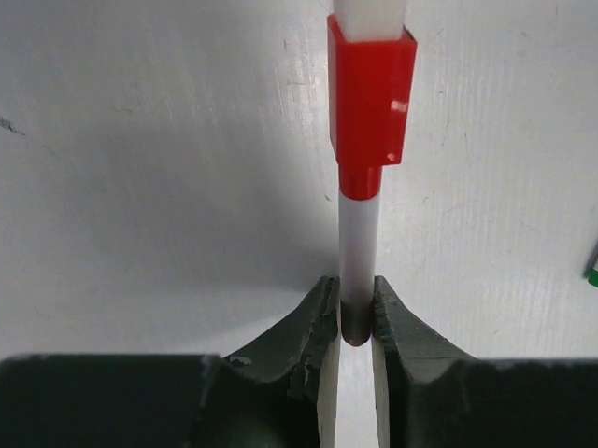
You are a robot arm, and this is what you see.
Tell the distance of the fingers tips to the red pen cap located at x=372, y=65. In centimeters, please. Round it. Leave out the unit.
9
